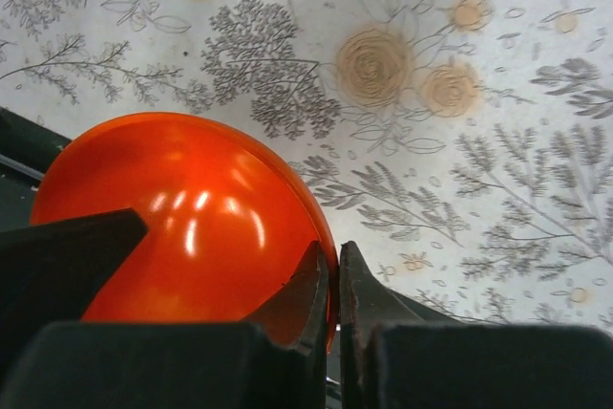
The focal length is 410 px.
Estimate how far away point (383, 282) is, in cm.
24.3
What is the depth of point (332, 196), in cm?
23.4
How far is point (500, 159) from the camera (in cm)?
22.2
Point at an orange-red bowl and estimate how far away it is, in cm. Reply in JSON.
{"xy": [186, 224], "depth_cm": 15.9}
